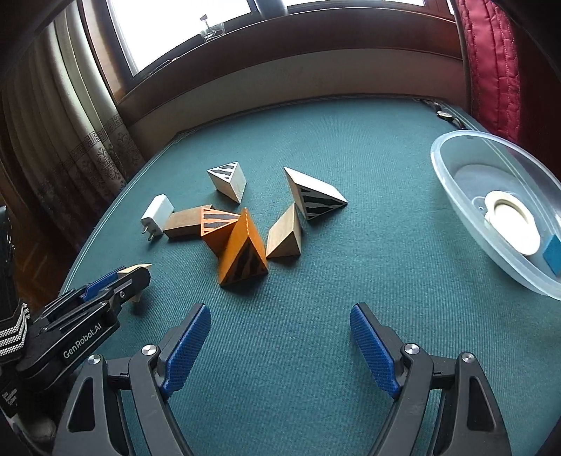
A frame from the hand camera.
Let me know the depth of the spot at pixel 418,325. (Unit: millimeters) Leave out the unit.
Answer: 108
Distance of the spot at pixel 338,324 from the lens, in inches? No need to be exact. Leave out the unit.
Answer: 5
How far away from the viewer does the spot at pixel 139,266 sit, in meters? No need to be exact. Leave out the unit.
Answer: 0.16
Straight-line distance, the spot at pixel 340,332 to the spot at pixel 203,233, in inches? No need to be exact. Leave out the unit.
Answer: 5
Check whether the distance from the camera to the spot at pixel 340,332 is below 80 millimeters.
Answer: no
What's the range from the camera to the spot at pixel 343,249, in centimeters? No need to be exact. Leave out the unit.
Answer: 16
